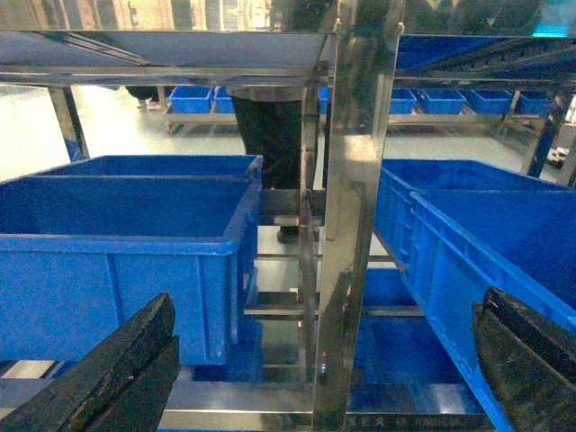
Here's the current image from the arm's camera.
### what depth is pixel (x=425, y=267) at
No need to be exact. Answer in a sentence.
It's about 0.55 metres away.

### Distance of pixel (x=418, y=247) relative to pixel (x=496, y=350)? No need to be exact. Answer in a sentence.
I'd say 0.50 metres.

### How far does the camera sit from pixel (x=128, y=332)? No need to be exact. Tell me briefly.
About 0.08 metres.

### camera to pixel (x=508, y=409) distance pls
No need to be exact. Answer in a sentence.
It's roughly 0.09 metres from the lens.

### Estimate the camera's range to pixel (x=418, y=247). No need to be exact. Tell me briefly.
About 0.57 metres.

